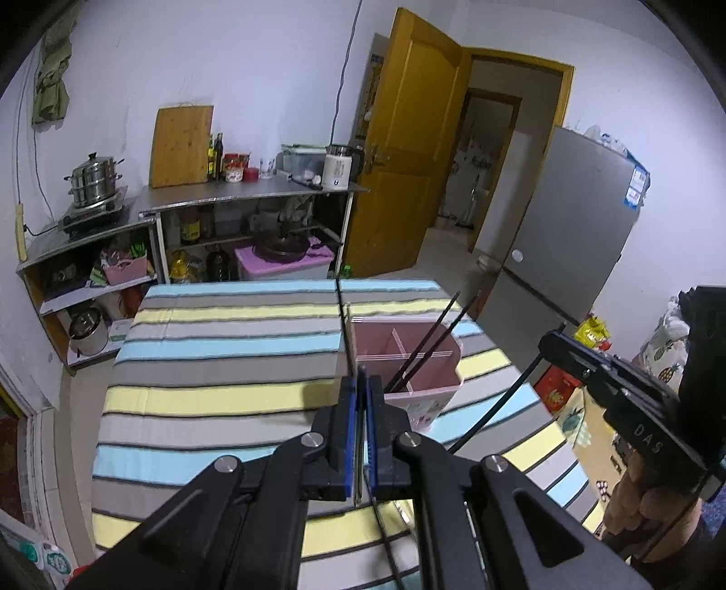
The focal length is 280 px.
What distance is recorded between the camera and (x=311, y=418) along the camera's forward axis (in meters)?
0.365

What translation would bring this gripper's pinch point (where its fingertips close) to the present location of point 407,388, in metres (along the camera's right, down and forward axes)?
(0.057, 0.055, 0.187)

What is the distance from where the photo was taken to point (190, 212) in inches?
47.67

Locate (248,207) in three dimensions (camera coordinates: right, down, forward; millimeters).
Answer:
(-638, -599, 1441)

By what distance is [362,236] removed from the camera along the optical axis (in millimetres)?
1814

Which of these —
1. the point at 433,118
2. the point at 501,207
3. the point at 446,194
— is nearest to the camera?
the point at 433,118

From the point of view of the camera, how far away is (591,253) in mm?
844

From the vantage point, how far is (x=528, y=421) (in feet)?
1.333

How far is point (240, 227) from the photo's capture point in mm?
1457

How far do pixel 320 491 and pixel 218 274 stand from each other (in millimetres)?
1713

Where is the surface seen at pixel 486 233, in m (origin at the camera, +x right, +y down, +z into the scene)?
(1.463, -0.907, 2.896)

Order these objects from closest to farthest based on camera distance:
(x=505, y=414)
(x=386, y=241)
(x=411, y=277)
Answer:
(x=505, y=414), (x=386, y=241), (x=411, y=277)

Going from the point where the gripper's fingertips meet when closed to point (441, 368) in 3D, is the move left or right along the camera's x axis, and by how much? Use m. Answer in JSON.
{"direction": "right", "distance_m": 0.110}

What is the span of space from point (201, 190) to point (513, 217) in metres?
2.841

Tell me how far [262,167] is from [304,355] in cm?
139.1

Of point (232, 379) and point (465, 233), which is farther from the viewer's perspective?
point (465, 233)

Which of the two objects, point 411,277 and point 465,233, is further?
point 465,233

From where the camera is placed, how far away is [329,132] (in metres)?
1.547

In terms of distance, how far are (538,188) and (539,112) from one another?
197.9 cm

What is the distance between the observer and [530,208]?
3.350 feet

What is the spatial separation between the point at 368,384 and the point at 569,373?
12.5 centimetres

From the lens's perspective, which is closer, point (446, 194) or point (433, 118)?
point (433, 118)

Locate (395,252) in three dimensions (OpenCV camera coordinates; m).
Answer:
(0.288, -0.468, 2.150)

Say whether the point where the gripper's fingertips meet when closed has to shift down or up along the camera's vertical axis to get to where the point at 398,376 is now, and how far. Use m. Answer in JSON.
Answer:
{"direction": "down", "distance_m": 0.043}

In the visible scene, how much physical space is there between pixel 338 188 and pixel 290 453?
4.741ft

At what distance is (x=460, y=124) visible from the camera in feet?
9.049

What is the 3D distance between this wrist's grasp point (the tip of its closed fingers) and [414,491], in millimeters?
69
